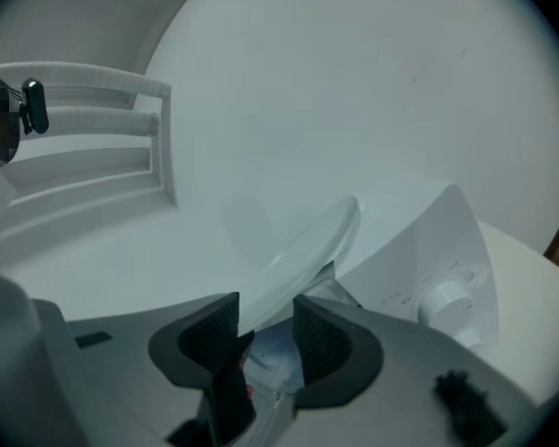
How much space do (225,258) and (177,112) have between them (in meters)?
0.770

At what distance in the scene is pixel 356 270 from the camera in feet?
0.288

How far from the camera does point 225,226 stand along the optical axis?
0.637m

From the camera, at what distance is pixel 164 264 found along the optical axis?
20.54 inches

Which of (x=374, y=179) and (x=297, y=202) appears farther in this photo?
(x=297, y=202)

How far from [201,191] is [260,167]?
322mm

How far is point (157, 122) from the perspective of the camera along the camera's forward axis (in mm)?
617

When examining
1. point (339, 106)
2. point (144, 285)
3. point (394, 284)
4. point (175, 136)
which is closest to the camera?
point (394, 284)

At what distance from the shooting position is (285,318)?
16.2cm

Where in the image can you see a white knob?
[442,299]

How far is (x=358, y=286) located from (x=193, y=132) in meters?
0.773

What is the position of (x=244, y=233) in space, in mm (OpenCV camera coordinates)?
(-143, 40, 609)

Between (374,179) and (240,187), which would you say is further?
(240,187)

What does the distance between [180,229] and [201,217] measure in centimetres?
13.7

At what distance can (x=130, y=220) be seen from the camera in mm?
520

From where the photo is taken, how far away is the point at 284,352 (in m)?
0.342

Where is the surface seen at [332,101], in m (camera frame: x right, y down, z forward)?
(0.156, -0.343, 0.356)

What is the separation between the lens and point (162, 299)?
0.434 meters
